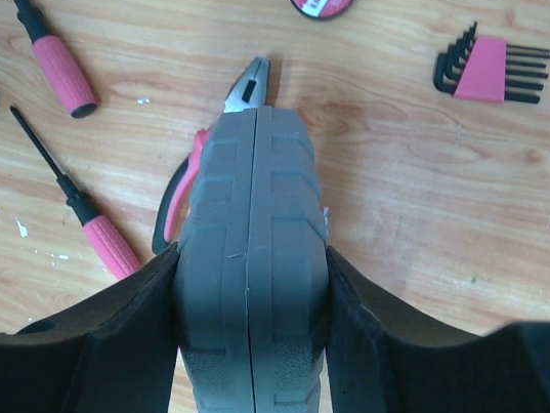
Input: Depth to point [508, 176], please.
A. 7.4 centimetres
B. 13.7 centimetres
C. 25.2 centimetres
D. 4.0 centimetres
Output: C
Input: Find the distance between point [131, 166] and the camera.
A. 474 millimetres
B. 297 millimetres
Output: B
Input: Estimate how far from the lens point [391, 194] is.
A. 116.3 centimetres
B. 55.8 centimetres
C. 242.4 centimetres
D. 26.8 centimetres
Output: D
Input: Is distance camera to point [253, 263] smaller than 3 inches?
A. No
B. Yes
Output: A
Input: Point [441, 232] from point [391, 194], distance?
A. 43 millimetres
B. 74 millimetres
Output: A
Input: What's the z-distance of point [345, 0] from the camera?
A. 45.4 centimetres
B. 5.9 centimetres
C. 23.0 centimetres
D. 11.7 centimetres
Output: C
